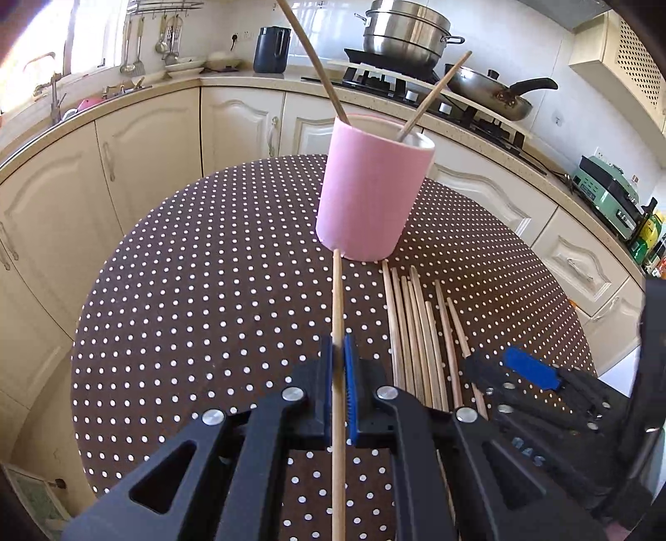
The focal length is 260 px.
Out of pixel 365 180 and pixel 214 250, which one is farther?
pixel 214 250

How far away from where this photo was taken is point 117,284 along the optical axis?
154mm

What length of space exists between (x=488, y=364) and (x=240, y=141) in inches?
37.00

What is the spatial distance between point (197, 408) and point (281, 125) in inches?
30.67

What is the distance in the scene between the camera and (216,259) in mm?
194

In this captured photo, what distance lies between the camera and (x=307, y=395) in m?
0.079

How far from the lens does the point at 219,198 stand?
0.252 m

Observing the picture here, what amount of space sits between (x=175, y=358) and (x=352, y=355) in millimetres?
114

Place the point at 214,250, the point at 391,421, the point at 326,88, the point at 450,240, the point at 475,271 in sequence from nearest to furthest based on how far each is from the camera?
1. the point at 391,421
2. the point at 326,88
3. the point at 214,250
4. the point at 475,271
5. the point at 450,240

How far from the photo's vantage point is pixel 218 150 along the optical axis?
0.841 meters

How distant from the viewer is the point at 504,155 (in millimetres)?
456

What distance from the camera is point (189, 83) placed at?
598 mm

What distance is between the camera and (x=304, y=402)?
7.6 centimetres

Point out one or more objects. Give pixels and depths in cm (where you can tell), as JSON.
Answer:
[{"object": "dark kettle", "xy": [271, 50]}, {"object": "round polka-dot table", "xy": [187, 271], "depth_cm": 18.0}, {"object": "pink cup", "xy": [370, 195], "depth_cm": 17.8}, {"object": "steel pot", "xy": [403, 29]}, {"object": "pan", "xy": [491, 87], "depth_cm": 45.7}]

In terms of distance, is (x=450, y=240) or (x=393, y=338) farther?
(x=450, y=240)

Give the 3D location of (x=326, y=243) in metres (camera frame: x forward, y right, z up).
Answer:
(0.226, -0.007, 0.031)

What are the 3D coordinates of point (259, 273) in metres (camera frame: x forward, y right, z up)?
(0.195, -0.059, 0.004)

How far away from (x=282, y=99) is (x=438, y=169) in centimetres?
48.9
